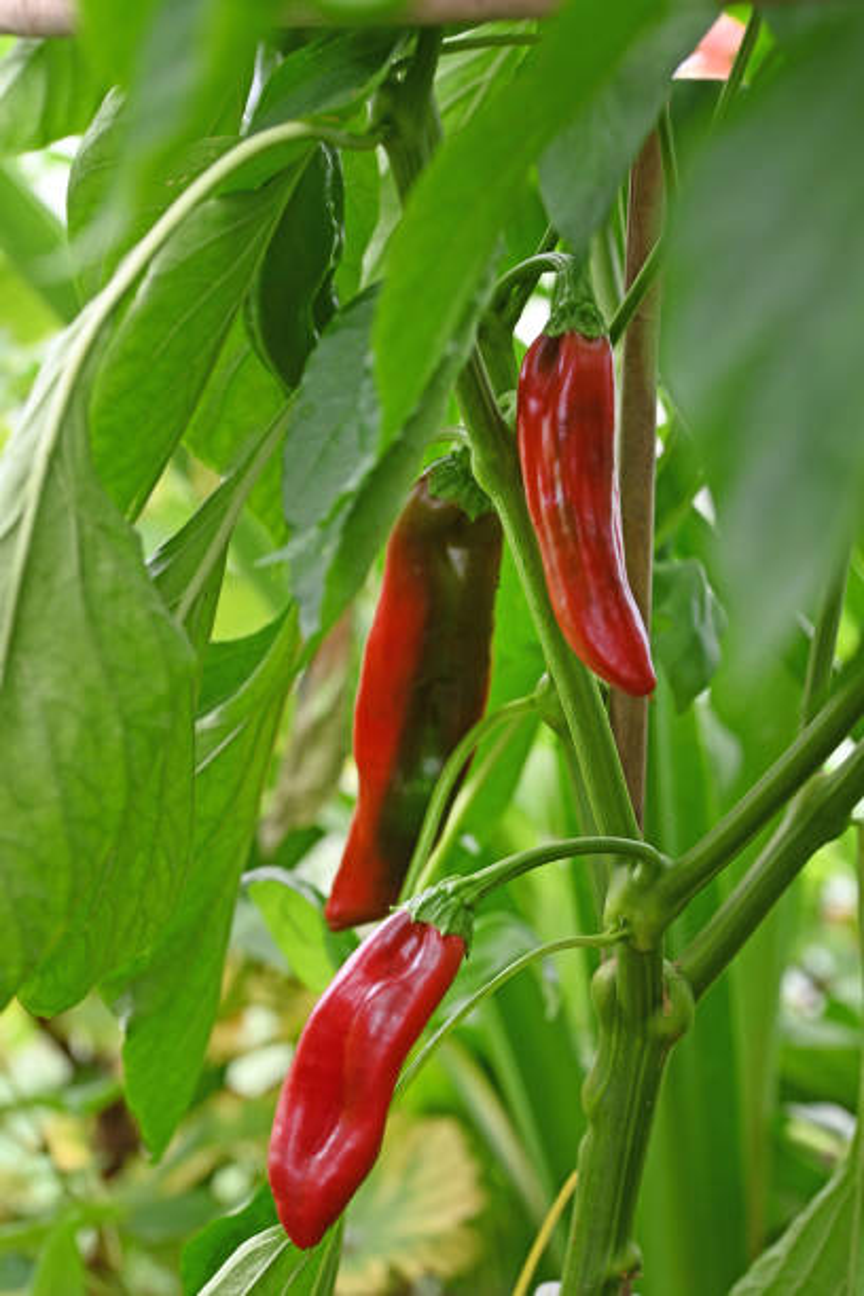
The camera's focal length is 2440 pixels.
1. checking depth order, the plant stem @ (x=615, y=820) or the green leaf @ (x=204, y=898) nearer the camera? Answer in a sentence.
Of the plant stem @ (x=615, y=820) and the green leaf @ (x=204, y=898), the lower depth value goes to the plant stem.
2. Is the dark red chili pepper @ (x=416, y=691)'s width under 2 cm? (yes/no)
No.
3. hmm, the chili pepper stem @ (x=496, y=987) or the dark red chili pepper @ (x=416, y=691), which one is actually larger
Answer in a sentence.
Between the dark red chili pepper @ (x=416, y=691) and the chili pepper stem @ (x=496, y=987), the bigger item is the dark red chili pepper.
